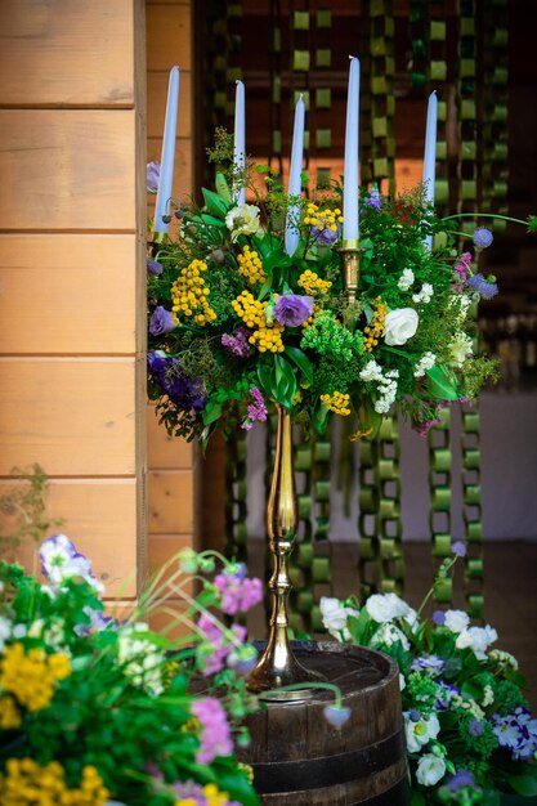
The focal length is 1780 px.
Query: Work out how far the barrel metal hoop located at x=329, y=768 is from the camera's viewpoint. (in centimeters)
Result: approx. 274.0 centimeters
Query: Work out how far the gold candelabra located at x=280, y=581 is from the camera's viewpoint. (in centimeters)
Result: approx. 297.2 centimeters
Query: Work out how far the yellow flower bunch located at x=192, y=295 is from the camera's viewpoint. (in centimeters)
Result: approx. 287.4 centimeters
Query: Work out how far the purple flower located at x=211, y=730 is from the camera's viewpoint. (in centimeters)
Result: approx. 210.6 centimeters
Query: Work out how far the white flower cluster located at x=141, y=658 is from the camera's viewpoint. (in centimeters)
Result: approx. 222.0 centimeters
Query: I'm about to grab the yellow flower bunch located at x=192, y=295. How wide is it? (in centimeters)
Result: approx. 6.1 centimeters
